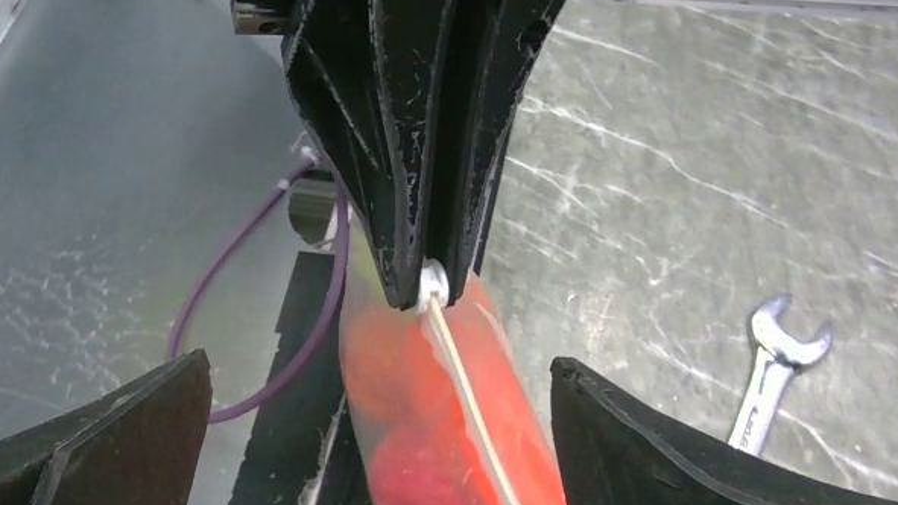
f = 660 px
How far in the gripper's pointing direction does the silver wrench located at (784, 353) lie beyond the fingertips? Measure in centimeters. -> 15.4
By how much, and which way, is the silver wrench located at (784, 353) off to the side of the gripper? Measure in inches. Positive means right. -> 9.7
